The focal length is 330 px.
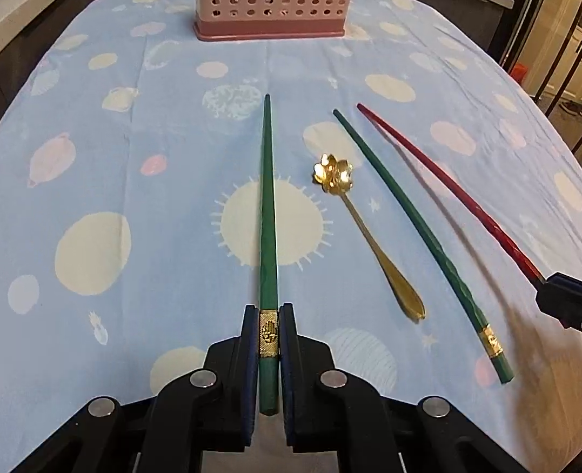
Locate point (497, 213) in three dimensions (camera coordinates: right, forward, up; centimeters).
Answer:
(16.6, 23.0, 1.7)

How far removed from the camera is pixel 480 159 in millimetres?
263

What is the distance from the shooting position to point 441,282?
189 mm

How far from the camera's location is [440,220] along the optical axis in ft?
0.71

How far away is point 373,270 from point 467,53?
45.4 cm

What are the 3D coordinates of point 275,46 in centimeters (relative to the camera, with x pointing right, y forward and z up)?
(-1.4, 31.9, 20.6)

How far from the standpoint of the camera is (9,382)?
11.7 centimetres

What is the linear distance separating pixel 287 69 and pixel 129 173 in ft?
0.60

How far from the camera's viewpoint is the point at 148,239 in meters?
0.18

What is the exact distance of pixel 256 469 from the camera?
0.404ft

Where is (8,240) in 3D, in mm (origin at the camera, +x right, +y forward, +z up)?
(-183, 159, -4)

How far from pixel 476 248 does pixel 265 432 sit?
178 millimetres

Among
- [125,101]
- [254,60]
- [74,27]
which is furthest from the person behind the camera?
[74,27]

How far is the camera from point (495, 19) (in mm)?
836

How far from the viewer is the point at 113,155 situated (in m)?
0.21

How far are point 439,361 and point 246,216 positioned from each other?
14.0 cm

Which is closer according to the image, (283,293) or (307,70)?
(283,293)

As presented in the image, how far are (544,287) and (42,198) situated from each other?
321mm

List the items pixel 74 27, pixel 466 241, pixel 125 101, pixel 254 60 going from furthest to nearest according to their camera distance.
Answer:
pixel 74 27 → pixel 254 60 → pixel 125 101 → pixel 466 241

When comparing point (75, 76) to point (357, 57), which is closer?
point (75, 76)

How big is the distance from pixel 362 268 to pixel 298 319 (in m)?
0.05

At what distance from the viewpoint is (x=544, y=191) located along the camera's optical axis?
0.855 feet

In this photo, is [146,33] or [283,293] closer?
[283,293]
